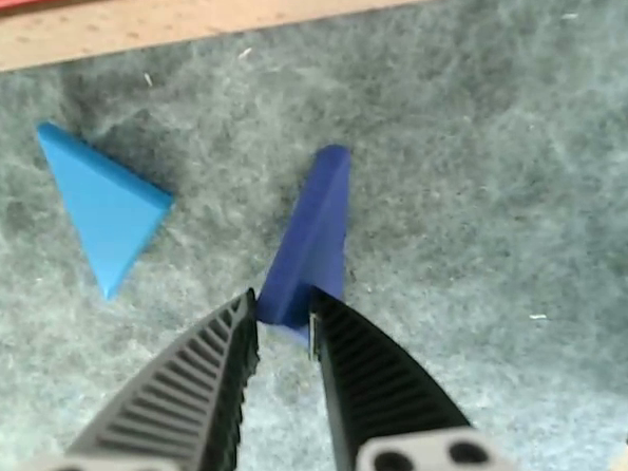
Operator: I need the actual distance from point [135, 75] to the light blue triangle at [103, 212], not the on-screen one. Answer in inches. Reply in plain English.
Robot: The 3D distance between point [135, 75] and the light blue triangle at [103, 212] comes to 1.4 in.
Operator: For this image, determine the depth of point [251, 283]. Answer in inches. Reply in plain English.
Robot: Measured from the camera, point [251, 283] is 5.4 in away.
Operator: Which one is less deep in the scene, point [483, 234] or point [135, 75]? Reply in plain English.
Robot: Checking point [483, 234] against point [135, 75], the one with less depth is point [135, 75].
